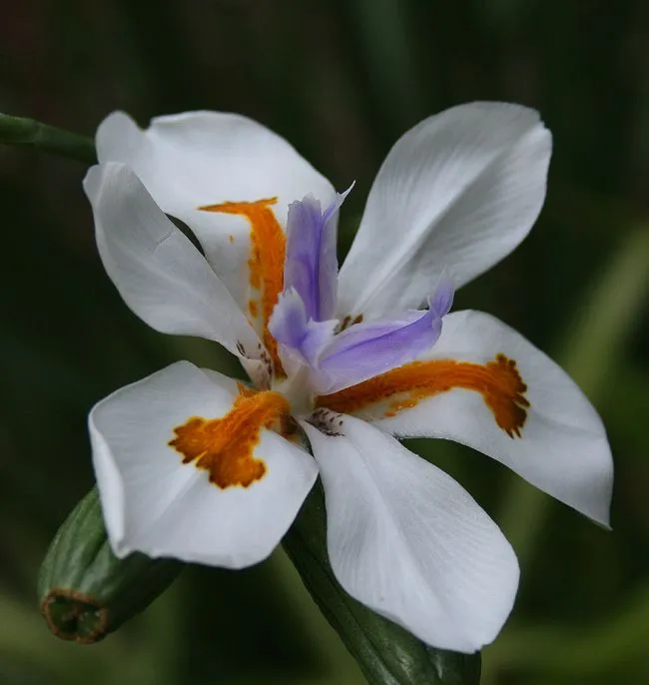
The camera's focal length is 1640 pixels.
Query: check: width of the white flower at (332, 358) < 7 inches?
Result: yes
